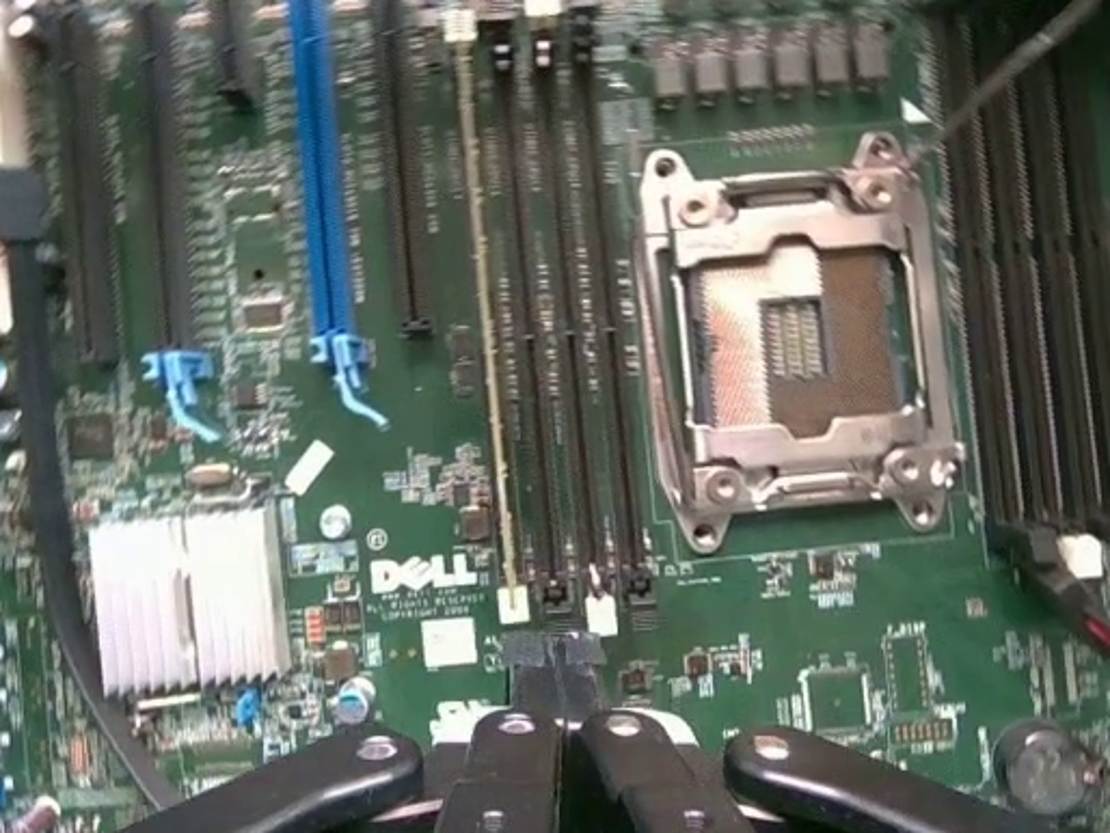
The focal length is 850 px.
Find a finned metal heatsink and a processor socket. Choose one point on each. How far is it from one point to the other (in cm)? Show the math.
Finned metal heatsink: pixel (184, 588), depth ≈ 20.7 cm
Processor socket: pixel (795, 342), depth ≈ 21.6 cm
Difference across the image ≈ 16.4 cm
Depth difference = 21.6 − 20.7 = 0.9 cm
Straight-line distance = √(difference across the image² + depth difference²) = √(16.4² + 0.9²) = 16.4 cm
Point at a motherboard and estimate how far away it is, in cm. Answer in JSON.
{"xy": [521, 288], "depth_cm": 21.7}
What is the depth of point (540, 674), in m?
0.133
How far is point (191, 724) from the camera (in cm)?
21.4
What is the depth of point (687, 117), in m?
0.220
